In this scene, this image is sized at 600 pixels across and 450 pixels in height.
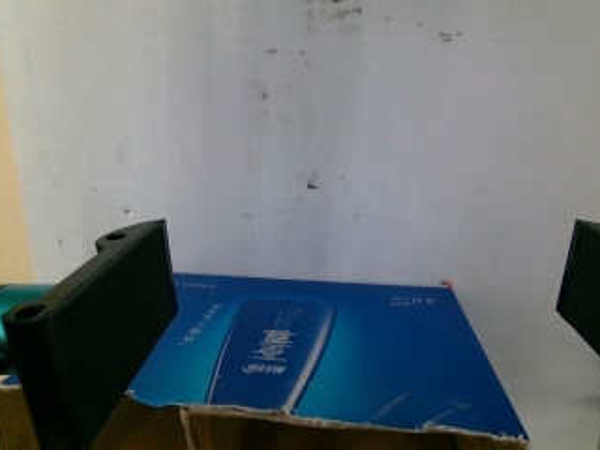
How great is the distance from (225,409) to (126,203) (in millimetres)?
218

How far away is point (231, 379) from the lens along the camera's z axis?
20.6 centimetres

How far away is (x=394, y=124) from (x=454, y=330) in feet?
0.504

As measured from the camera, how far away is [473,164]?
0.300 metres

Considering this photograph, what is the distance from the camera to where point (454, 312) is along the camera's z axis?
0.926 feet

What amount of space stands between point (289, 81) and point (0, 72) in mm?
228

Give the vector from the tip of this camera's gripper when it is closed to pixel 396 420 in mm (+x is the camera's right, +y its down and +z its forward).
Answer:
(25, 80, 65)

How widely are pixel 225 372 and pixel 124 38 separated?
0.256 meters

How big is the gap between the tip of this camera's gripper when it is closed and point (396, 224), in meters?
0.214

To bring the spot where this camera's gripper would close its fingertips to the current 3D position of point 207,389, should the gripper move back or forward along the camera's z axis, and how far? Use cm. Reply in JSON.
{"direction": "forward", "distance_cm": 8.6}

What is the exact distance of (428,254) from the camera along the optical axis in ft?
1.052

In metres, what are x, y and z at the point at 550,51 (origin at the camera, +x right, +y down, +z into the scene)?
(0.178, -0.123, 0.275)

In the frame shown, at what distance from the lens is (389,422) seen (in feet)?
0.578

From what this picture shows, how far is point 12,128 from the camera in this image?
34.4 centimetres

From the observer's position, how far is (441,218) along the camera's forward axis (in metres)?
0.313

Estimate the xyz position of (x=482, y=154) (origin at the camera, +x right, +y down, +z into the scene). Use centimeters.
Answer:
(13.8, -5.3, 29.7)

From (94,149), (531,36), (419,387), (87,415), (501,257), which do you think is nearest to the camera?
(87,415)

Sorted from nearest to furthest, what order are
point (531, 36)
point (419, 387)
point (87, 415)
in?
point (87, 415), point (419, 387), point (531, 36)

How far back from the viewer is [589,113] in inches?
11.03

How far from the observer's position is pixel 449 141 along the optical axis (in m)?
0.298

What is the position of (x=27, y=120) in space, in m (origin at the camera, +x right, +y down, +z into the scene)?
(-0.218, -0.083, 0.341)

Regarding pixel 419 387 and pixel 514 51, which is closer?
pixel 419 387

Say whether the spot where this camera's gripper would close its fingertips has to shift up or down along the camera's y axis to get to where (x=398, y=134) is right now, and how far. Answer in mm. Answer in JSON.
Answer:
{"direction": "up", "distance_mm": 76}

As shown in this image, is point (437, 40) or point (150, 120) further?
point (150, 120)

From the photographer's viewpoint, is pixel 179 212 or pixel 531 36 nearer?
pixel 531 36

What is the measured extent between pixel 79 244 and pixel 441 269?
0.305m

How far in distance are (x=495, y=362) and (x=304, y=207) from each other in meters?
0.210
